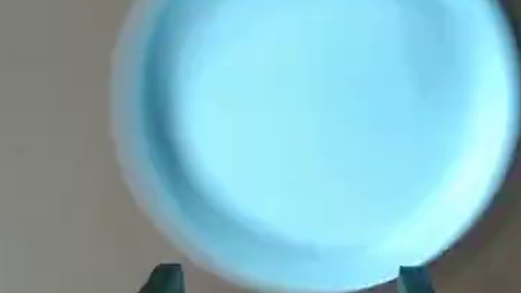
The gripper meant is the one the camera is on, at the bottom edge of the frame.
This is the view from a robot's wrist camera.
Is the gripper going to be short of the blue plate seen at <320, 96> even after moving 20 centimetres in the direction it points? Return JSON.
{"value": false}
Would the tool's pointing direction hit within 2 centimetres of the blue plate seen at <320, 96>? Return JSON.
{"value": false}
